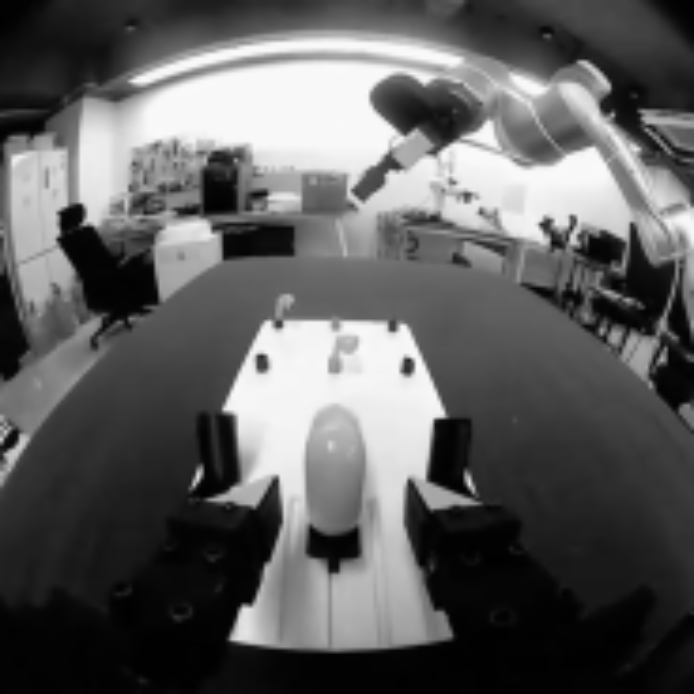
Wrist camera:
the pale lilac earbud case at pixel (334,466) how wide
approximately 0.9 inches
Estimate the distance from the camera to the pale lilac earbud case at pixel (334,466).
approximately 4.1 inches
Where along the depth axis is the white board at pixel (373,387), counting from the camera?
approximately 9.2 inches
